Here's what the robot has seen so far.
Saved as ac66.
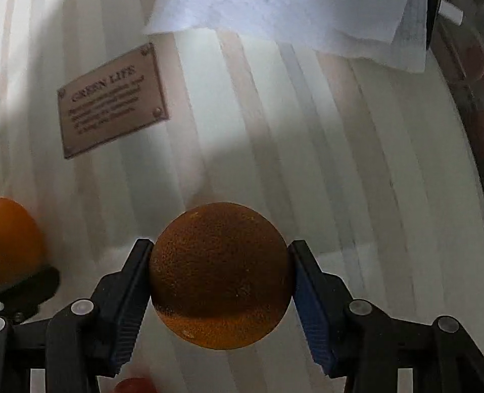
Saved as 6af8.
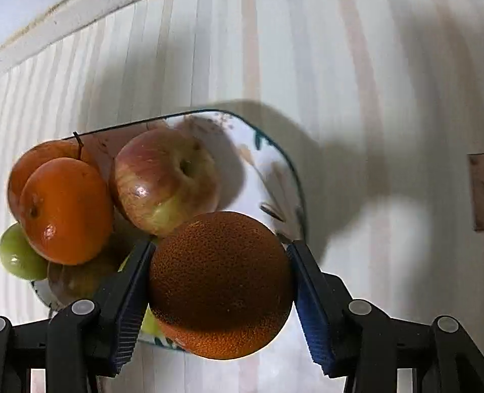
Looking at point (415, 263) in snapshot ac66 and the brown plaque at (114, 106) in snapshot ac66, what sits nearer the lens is point (415, 263) in snapshot ac66.
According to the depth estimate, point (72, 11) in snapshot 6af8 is 28 centimetres from the camera.
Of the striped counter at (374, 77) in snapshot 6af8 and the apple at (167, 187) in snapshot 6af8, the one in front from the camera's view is the apple.
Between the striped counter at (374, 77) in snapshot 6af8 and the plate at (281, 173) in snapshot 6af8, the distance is 10 centimetres.
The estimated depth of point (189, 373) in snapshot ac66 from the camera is 15 centimetres.
